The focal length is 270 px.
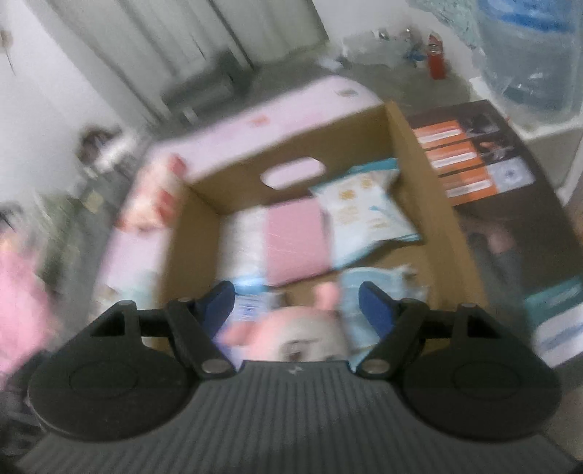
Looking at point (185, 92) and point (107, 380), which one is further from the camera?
point (185, 92)

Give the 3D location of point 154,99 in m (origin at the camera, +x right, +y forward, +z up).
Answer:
(-1.581, 2.523, 1.368)

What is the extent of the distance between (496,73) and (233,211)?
601 mm

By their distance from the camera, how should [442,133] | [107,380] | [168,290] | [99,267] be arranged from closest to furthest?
[107,380], [168,290], [442,133], [99,267]

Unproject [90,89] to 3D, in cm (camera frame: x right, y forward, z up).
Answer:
(-223.1, 206.5, 143.5)

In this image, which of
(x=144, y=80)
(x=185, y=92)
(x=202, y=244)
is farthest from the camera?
(x=144, y=80)

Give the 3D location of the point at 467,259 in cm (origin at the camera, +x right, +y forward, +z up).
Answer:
(11.3, 15.1, -2.5)

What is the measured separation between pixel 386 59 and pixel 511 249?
4.997 feet

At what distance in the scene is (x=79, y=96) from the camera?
6.833ft

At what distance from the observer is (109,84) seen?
2.21 meters

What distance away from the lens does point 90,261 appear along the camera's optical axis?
1.734 ft

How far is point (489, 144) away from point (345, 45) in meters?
1.60

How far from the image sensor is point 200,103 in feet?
6.34

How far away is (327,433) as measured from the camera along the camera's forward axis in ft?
0.12

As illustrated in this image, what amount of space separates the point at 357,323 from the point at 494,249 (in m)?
0.22

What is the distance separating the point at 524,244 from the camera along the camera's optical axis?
0.872ft

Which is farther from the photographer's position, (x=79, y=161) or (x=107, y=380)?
(x=79, y=161)

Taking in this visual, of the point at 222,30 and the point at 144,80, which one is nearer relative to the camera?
the point at 222,30

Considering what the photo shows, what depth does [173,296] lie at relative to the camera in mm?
282

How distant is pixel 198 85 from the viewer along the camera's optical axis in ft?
5.61

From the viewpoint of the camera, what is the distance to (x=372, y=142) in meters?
0.29

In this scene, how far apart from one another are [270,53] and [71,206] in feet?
6.76

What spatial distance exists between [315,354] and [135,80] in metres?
3.20
